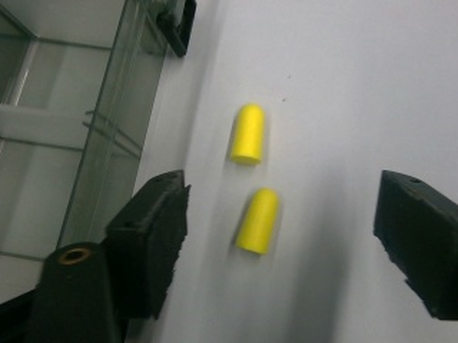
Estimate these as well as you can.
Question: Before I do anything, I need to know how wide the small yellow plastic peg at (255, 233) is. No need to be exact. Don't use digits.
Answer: Ten millimetres.

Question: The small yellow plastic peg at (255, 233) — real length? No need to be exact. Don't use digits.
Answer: Twenty-five millimetres.

